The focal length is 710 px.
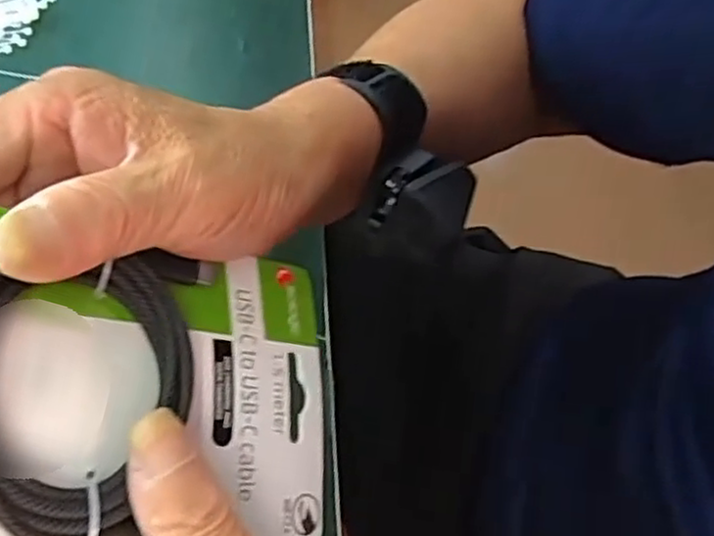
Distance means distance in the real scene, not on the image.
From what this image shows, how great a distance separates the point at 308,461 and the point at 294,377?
2.9 centimetres

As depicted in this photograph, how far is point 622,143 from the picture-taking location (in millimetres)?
399

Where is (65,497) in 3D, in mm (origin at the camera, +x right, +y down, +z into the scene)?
(-75, 60, 175)

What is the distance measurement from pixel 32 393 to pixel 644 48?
0.292m

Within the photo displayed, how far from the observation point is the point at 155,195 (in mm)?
189

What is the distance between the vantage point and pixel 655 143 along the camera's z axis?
1.281 ft

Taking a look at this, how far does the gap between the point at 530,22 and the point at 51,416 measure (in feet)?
1.010

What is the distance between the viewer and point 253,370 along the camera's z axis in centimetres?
24.2

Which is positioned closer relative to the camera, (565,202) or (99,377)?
(99,377)

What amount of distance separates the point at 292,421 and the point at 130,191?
10.8 cm

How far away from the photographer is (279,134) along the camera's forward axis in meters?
0.247

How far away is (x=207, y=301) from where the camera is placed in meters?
0.233

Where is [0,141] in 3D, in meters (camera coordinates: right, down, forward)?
(-0.103, -0.036, 0.186)

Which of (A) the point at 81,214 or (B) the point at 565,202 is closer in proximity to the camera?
(A) the point at 81,214

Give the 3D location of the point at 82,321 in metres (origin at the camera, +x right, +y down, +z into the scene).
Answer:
(-0.080, 0.016, 0.195)

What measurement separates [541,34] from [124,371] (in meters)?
0.275

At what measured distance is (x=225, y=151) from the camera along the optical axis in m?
0.212

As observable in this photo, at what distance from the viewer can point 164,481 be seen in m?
0.182

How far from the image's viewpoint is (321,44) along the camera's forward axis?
149.4 cm

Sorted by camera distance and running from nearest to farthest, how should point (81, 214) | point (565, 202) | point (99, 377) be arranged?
point (81, 214)
point (99, 377)
point (565, 202)

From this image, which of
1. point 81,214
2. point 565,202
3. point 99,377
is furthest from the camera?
point 565,202

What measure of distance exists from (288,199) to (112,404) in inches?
3.53
